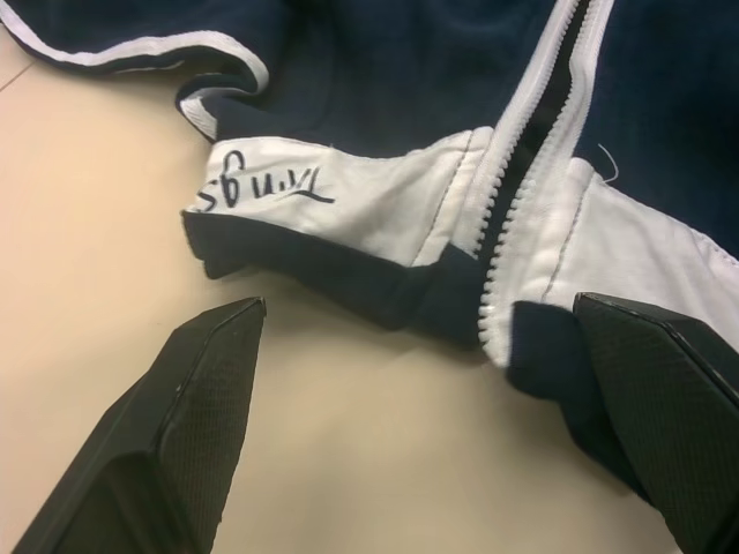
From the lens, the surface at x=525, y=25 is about 148 millimetres away.
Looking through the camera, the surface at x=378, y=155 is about 147 millimetres away.
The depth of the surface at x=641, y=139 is 136 millimetres.
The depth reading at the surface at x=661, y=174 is 133 millimetres.
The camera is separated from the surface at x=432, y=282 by 119 millimetres.
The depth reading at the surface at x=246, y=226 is 118 millimetres.
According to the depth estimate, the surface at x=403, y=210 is 126 millimetres from the camera.
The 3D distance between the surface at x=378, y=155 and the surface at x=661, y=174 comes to 85 millimetres.
